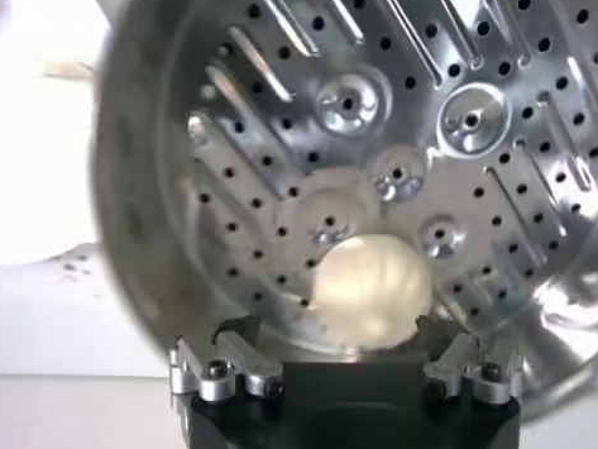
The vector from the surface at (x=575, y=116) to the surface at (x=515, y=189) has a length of 5cm.
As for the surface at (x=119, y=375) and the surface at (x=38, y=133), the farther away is the surface at (x=119, y=375).
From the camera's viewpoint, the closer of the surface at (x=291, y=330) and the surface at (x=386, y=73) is the surface at (x=386, y=73).
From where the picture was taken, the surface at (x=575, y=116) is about 23cm away.
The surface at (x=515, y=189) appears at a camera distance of 25cm.
